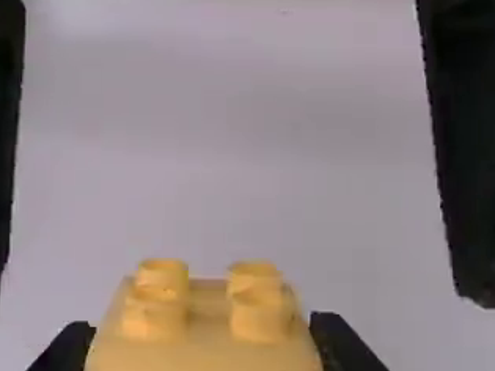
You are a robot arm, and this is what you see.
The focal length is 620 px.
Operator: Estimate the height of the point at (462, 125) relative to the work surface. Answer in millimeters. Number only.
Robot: 205
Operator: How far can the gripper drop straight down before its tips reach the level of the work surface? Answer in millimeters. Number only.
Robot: 214
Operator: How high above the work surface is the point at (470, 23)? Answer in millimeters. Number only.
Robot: 214
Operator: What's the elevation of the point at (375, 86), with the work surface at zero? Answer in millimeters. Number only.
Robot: 0
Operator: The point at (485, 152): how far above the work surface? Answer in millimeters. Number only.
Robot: 217
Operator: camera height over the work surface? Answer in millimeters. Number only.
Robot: 309
